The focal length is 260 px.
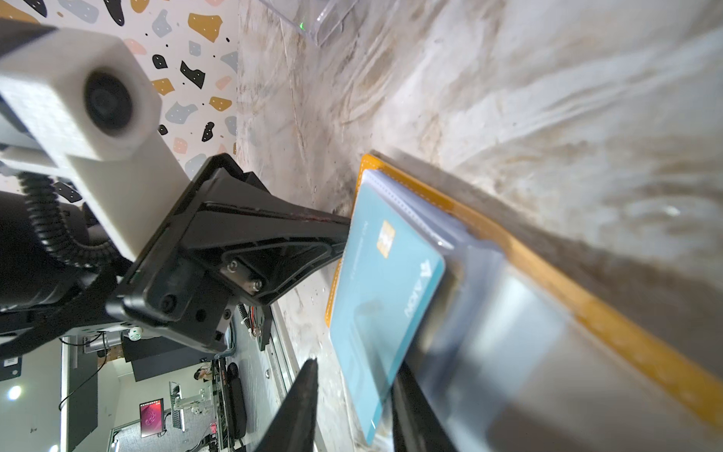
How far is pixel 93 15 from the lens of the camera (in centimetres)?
39.2

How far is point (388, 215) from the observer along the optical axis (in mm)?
92

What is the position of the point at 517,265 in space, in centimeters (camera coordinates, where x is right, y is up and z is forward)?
(4.0, -1.0, 6.8)

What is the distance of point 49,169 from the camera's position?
0.090 metres

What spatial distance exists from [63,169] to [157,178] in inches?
1.50

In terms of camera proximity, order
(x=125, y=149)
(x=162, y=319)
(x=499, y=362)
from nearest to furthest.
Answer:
(x=499, y=362)
(x=125, y=149)
(x=162, y=319)

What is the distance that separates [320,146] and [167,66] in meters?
0.488

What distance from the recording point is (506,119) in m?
0.073

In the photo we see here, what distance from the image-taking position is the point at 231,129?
557 millimetres

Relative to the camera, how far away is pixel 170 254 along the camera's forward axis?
0.114 m

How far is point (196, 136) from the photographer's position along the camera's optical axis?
21.03 inches

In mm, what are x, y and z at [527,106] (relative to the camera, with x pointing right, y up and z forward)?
(43, 29, 68)

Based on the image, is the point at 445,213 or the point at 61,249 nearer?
the point at 445,213

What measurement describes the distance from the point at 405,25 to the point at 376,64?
0.020 m

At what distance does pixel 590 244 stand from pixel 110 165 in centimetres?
15.9

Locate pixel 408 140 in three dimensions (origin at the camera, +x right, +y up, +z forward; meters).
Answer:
(0.019, 0.032, 0.105)

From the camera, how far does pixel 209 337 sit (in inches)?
5.46

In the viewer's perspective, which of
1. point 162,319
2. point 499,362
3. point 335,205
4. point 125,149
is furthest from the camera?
point 335,205

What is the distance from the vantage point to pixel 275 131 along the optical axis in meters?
0.266

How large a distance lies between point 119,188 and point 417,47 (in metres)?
0.133

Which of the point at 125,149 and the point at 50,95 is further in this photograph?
the point at 125,149

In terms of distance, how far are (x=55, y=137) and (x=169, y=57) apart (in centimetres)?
51.9

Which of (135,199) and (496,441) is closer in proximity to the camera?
(496,441)
